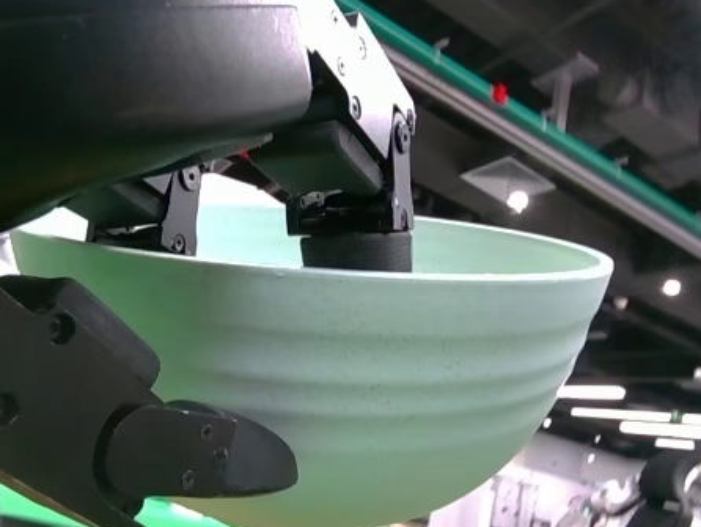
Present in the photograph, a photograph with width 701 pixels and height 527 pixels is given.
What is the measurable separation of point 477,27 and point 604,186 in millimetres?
1362

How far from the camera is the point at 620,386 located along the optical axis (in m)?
6.551

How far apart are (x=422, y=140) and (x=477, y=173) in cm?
48.8

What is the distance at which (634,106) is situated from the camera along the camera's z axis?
391.3cm

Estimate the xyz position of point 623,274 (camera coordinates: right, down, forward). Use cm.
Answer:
(250.1, 10.5, 576.0)

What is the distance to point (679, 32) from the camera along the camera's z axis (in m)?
3.790

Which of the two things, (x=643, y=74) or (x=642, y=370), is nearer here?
(x=643, y=74)

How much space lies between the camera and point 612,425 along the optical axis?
611.8 cm

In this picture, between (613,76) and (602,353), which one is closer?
(613,76)

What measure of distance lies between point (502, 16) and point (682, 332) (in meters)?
4.131

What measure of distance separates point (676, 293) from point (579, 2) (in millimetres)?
3203

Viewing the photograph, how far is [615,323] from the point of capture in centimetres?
667.6

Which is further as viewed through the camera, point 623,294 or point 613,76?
point 623,294

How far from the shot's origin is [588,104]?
13.958ft

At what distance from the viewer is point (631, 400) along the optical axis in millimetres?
6455

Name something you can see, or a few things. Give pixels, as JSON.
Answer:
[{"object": "bowl", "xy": [362, 379]}]

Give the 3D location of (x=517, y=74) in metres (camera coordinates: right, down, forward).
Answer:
(1.165, -1.315, 4.401)

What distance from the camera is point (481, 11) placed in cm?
401.5
